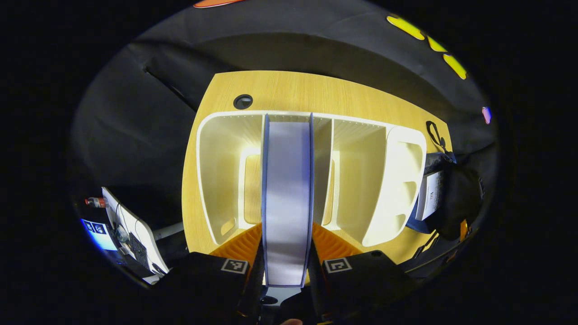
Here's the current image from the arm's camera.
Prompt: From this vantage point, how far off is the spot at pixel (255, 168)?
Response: 0.339 metres.

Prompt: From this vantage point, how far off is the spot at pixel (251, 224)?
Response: 0.325 metres.

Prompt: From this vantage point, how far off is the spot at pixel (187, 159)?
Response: 0.324 metres.

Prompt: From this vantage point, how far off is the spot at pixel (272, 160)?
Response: 0.122 metres.

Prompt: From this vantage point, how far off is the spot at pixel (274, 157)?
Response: 0.122 metres.

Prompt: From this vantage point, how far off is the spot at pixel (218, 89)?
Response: 0.349 metres.

